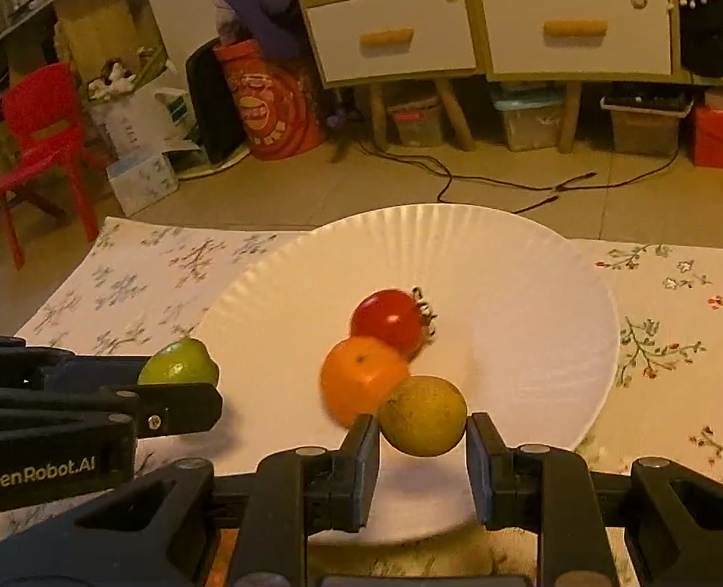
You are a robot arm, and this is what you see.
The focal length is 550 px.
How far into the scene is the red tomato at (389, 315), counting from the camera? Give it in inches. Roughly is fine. Approximately 10 in
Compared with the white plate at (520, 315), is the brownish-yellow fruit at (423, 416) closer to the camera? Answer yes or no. Yes
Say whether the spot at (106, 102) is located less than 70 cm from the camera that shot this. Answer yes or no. No
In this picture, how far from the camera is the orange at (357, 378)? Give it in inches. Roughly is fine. Approximately 9 in
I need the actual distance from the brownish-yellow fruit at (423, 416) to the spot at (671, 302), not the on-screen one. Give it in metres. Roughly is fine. Approximately 0.19 m
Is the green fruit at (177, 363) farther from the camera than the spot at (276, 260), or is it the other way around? The spot at (276, 260)
